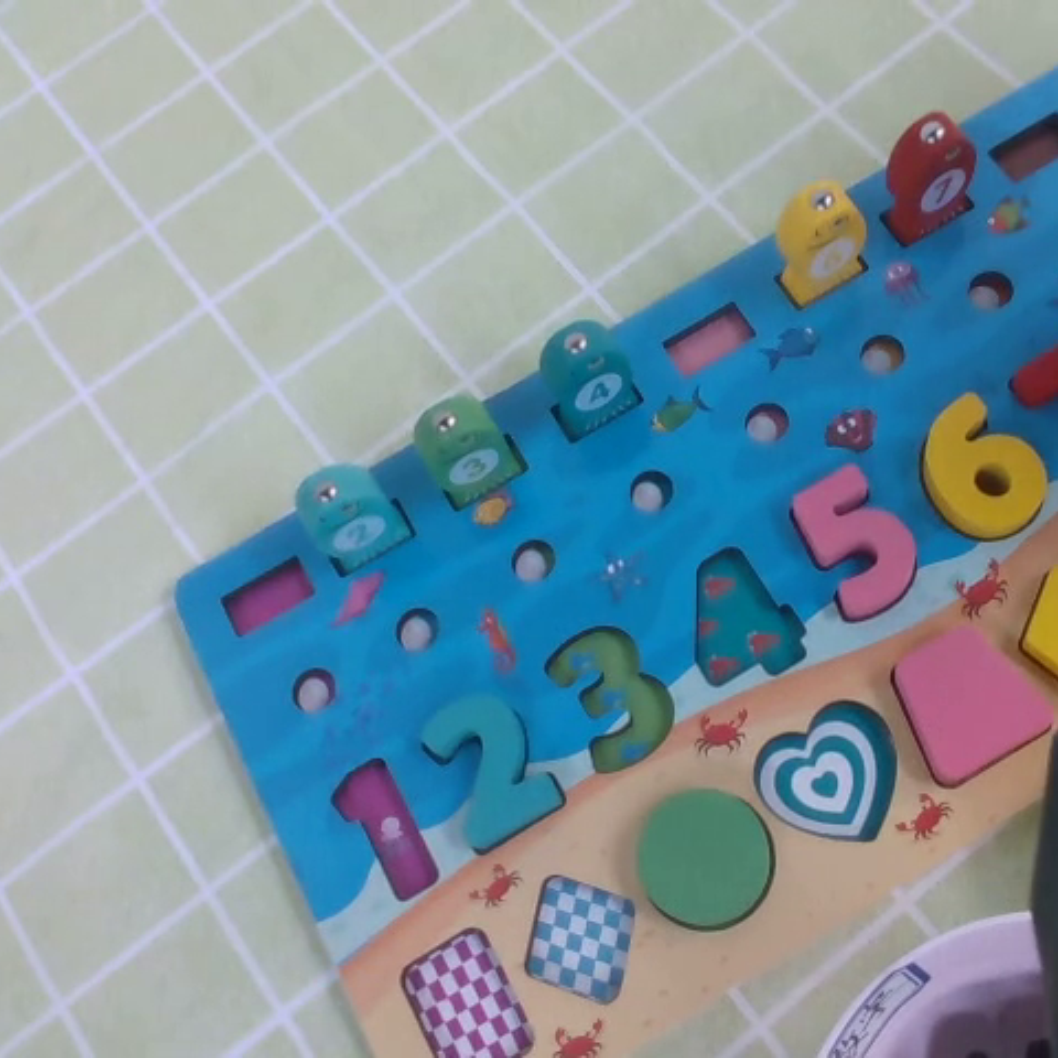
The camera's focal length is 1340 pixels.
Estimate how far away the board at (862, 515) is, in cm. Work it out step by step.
Physical span ≈ 18.0 cm
Edge pixels: (717, 267), (1030, 802)
Span in pixels = √((1030 − 717)² + (802 − 267)²) = 620 px
Distance = focal length × physical span ÷ span in pixels = 1340 × 18.0 ÷ 620 = 38.9 cm
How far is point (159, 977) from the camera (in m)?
0.359
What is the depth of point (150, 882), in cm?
36.9
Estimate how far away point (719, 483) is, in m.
0.380
